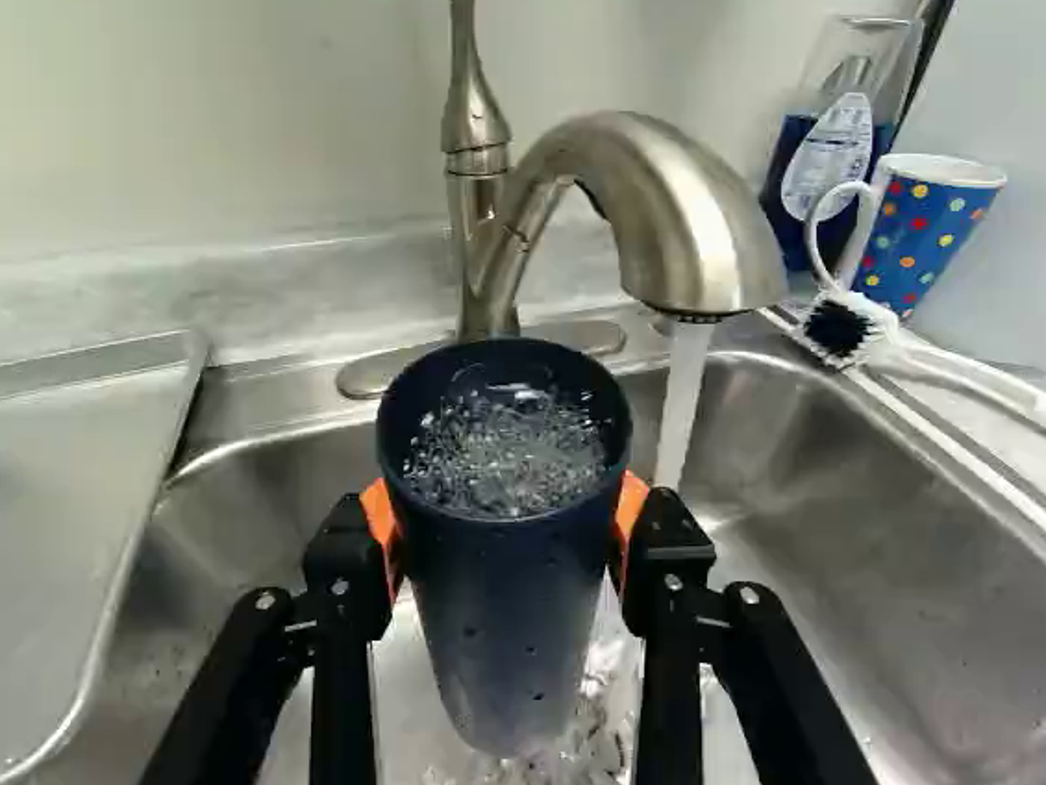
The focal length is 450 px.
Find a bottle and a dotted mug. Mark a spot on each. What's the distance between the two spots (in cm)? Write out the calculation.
Bottle: pixel (841, 123), depth ≈ 38.3 cm
Dotted mug: pixel (922, 202), depth ≈ 34.3 cm
Offset in the image plane ≈ 9.3 cm
Depth offset = 38.3 - 34.3 = 4.0 cm
Total distance = √(offset in the image plane² + depth offset²) = √(9.3² + 4.0²) = 10.1 cm
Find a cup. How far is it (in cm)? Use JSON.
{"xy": [508, 706], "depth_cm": 15.2}
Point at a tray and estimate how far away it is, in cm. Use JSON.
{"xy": [30, 465], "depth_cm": 31.1}
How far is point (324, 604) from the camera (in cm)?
11.8
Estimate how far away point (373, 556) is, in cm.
12.9
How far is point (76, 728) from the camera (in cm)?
17.6
